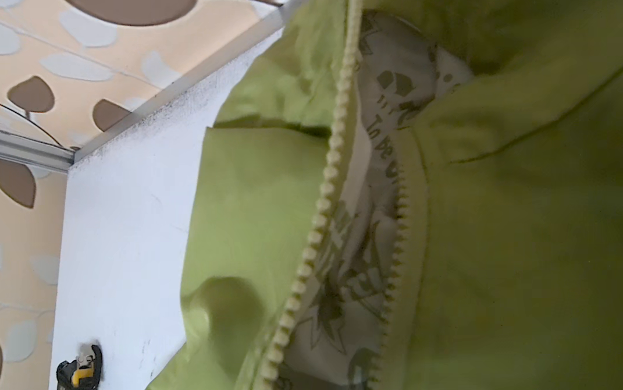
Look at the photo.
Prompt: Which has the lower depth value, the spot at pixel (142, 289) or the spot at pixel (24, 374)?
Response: the spot at pixel (142, 289)

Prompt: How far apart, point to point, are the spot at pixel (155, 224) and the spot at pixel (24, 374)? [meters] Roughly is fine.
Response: 0.44 m

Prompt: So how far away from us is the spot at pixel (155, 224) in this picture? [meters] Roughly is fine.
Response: 0.40 m

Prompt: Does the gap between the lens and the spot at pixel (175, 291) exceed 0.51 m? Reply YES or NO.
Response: NO

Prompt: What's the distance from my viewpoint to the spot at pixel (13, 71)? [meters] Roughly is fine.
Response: 0.43 m

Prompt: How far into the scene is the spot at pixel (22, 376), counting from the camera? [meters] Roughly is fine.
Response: 0.56 m

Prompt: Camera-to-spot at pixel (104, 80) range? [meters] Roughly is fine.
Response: 0.45 m

